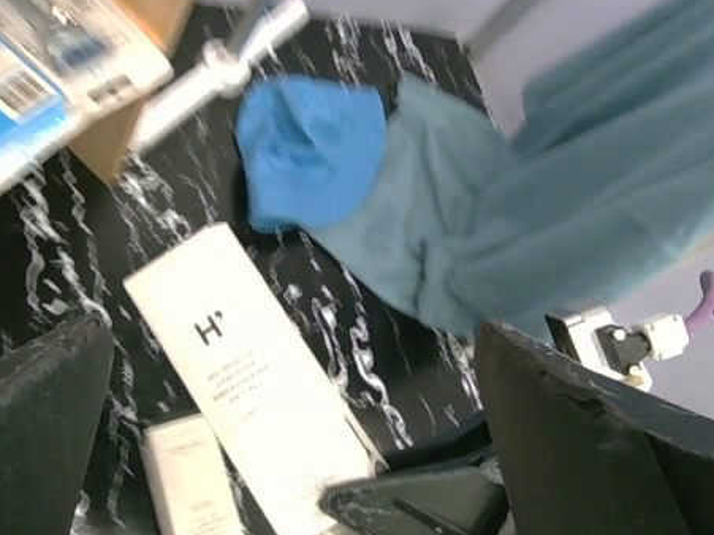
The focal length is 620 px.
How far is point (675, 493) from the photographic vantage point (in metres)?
0.076

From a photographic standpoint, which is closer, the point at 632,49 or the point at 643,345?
the point at 643,345

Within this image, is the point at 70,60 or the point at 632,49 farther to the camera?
the point at 632,49

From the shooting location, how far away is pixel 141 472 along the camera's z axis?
521mm

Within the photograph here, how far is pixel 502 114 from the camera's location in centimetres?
103.6

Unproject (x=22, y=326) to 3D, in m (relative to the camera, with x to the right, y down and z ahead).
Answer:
(-0.291, 0.052, 0.514)

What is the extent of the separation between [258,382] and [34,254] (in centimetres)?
34.9

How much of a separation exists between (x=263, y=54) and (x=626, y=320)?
2.074 ft

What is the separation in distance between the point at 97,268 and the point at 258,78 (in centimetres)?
34.2

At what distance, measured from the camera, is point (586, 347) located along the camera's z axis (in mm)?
316

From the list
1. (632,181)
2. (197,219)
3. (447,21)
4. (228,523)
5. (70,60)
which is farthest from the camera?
(447,21)

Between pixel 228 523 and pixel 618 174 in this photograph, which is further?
pixel 618 174

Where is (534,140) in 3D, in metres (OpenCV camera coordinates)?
(0.249, -0.181, 0.892)

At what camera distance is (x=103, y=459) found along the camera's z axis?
50.9 cm

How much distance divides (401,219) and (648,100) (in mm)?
296

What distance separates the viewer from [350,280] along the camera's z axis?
2.373 ft

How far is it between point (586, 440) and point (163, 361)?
0.521m

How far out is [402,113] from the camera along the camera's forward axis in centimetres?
86.8

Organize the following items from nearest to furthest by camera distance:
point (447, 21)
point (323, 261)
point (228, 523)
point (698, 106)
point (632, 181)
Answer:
point (228, 523) < point (698, 106) < point (632, 181) < point (323, 261) < point (447, 21)

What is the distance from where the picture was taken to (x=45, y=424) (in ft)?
0.342

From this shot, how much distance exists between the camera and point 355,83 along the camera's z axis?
871 millimetres

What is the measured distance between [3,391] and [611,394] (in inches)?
3.72

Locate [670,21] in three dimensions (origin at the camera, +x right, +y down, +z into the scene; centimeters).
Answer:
(34.1, -27.0, 69.3)
